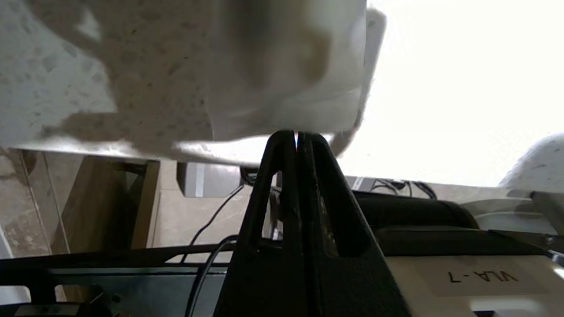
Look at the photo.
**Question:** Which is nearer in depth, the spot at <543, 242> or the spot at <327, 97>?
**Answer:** spot at <327, 97>

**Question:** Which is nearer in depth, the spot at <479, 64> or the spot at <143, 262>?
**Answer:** spot at <479, 64>

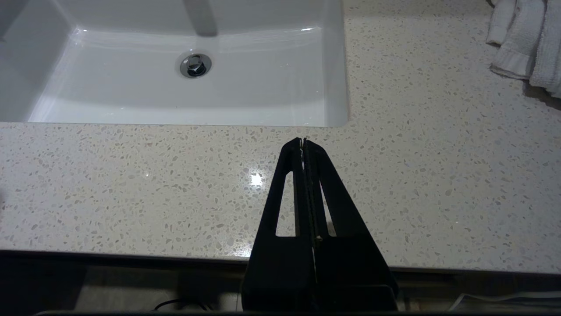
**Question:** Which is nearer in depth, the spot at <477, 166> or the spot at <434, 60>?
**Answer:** spot at <477, 166>

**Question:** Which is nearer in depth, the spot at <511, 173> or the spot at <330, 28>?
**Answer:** spot at <511, 173>

